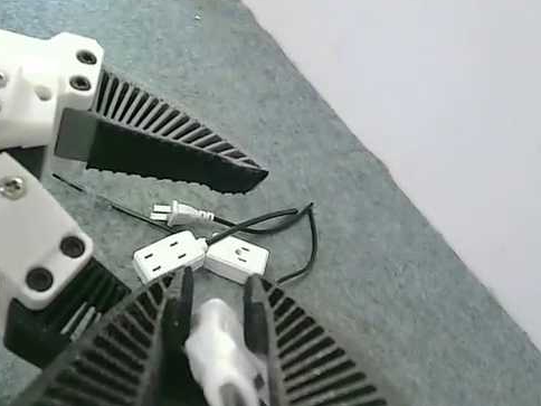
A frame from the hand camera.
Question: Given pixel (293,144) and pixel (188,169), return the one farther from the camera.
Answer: pixel (293,144)

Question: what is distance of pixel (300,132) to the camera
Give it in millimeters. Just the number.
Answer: 524

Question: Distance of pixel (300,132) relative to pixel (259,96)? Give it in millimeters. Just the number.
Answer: 58

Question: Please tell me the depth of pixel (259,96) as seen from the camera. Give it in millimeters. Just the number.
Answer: 533

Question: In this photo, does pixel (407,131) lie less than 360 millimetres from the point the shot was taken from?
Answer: no

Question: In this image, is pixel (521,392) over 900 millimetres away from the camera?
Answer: no

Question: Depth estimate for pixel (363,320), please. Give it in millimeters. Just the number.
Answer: 407

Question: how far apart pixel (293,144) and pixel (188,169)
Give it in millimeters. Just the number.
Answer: 340

